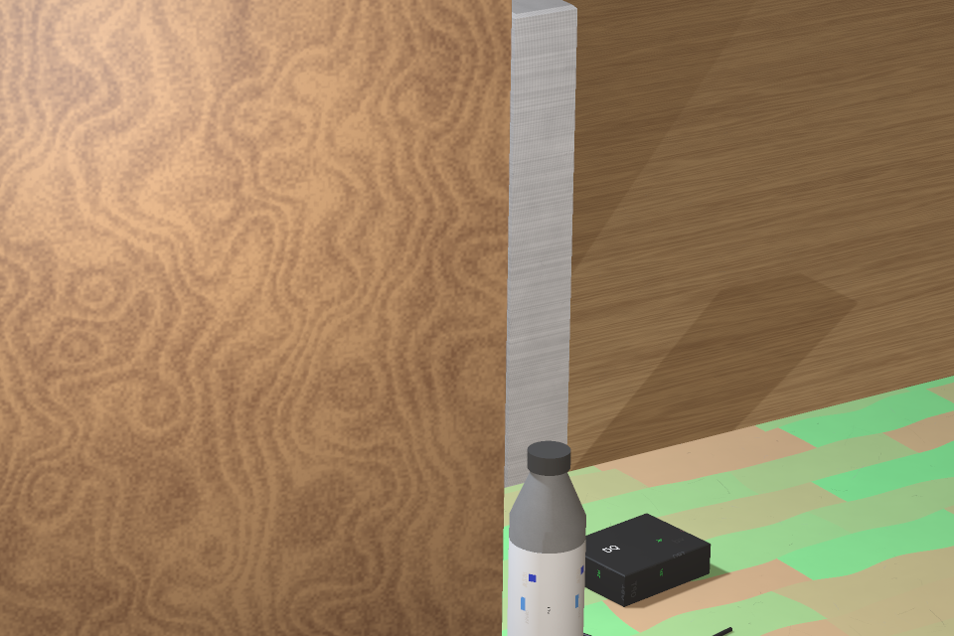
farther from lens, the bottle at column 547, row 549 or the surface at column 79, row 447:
The bottle at column 547, row 549
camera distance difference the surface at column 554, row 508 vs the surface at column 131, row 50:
1.6 feet
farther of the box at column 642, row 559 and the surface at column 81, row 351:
The box at column 642, row 559
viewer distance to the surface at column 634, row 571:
7.6 feet
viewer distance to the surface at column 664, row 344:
14.5 feet
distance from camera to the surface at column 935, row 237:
15.9 feet
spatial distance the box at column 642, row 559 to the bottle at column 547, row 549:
0.6 feet
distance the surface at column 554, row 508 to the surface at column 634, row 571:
0.5 feet
